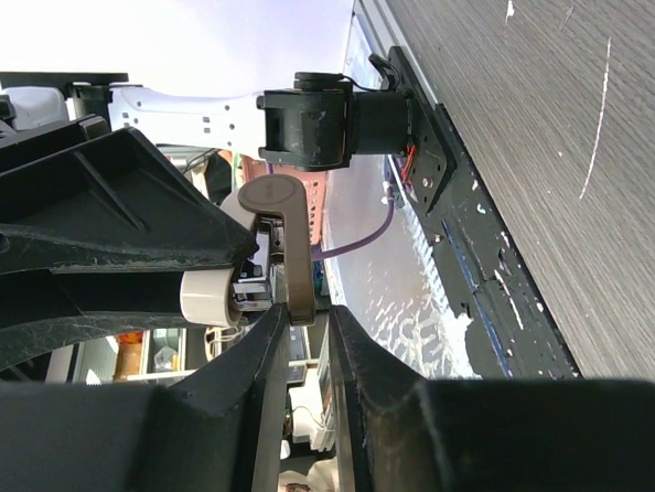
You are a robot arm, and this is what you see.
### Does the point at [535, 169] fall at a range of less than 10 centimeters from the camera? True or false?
False.

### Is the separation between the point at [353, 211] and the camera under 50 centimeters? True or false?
False.

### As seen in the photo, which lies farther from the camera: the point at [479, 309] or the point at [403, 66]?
point at [403, 66]

